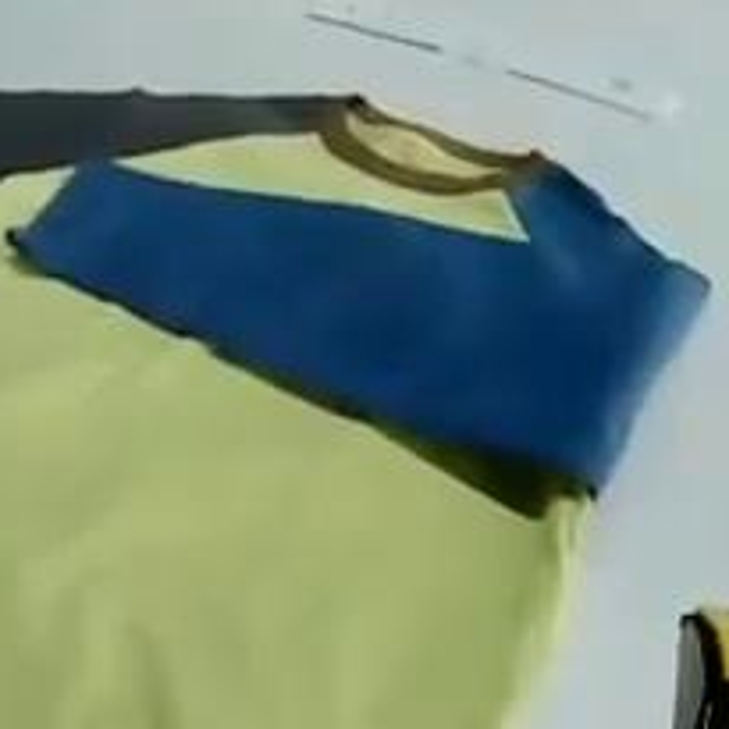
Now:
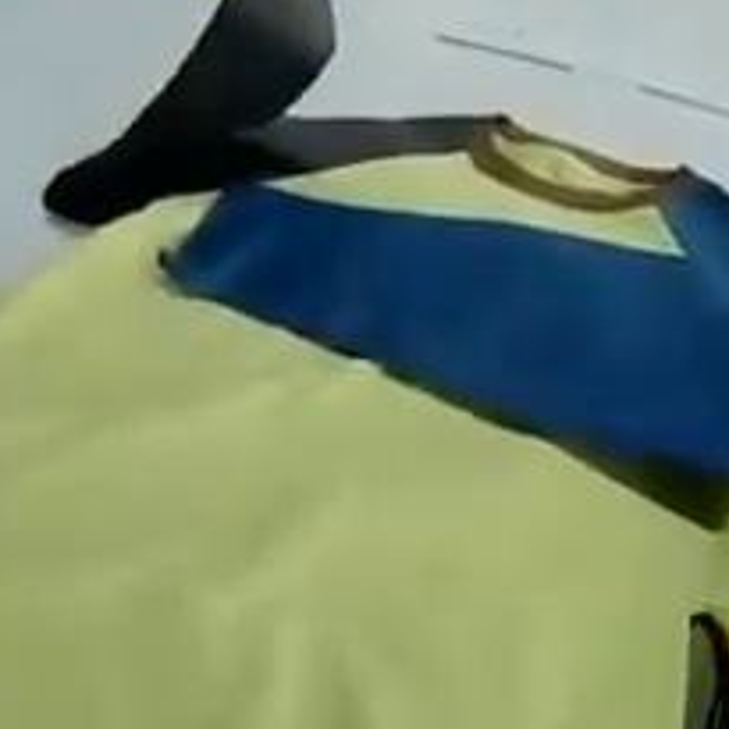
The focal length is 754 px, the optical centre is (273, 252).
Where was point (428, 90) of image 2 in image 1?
[288, 68]
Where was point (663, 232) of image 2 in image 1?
[507, 217]
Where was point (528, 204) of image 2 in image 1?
[372, 186]
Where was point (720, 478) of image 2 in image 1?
[538, 467]
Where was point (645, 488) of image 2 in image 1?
[465, 476]
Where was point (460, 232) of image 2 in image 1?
[302, 213]
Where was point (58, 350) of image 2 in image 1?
out of view
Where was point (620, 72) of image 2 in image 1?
[489, 55]
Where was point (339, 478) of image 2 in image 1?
[161, 457]
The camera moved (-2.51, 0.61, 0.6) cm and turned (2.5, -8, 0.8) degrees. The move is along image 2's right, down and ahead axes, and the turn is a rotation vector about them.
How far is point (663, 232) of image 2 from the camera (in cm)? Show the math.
Match in image 1: (507, 217)
Lens distortion: too large to triangulate
Estimated depth ≈ 33.0 cm
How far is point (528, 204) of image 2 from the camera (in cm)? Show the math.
Match in image 1: (372, 186)
Lens distortion: too large to triangulate
Estimated depth ≈ 36.6 cm
